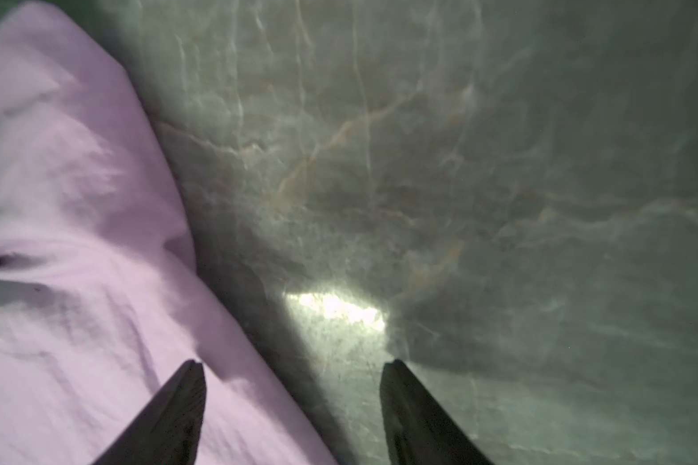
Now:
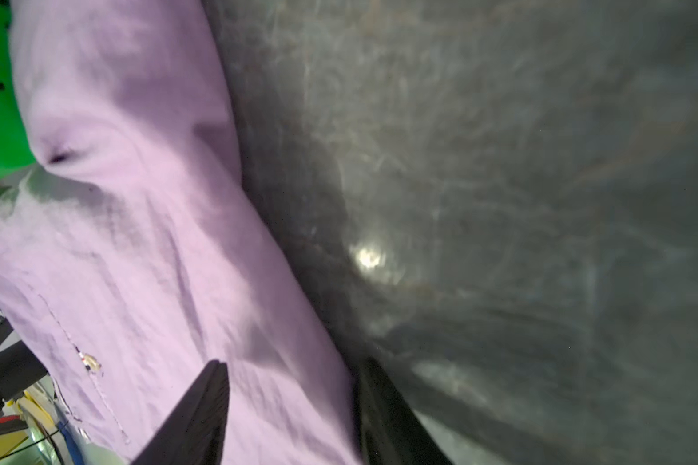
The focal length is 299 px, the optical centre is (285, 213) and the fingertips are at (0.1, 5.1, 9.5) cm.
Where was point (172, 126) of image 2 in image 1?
[147, 245]
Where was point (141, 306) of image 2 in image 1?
[98, 395]
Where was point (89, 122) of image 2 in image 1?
[60, 242]
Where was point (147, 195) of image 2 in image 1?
[106, 289]
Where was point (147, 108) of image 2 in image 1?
[126, 235]
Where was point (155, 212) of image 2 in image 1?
[115, 304]
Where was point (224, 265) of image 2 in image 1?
[192, 342]
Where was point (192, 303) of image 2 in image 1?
[156, 380]
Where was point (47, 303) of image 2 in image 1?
out of view
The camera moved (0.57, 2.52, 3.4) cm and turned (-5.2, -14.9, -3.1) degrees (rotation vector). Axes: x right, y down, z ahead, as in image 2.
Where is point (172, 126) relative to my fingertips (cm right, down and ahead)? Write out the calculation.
Match in image 1: (147, 245)
Lens distortion: small, but non-square pixels can throw off triangulation
Depth by eye ~ 7.9 cm
Right of the camera ~ -3.0 cm
Down from the camera ~ -2.1 cm
From the fingertips = (right, down, depth) - fingertips = (-3.0, -2.1, 7.9) - (0.1, 5.1, 9.5) = (-3.1, -7.2, -1.6) cm
Would closing now pinch that exact spot? no
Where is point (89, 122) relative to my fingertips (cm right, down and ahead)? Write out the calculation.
Match in image 1: (60, 242)
Lens distortion: small, but non-square pixels can throw off triangulation
Depth by eye ~ 9.2 cm
Right of the camera ~ -6.0 cm
Down from the camera ~ -2.6 cm
From the fingertips = (right, down, depth) - fingertips = (-6.0, -2.6, 9.2) - (0.1, 5.1, 9.5) = (-6.1, -7.7, -0.3) cm
Would closing now pinch that exact spot? no
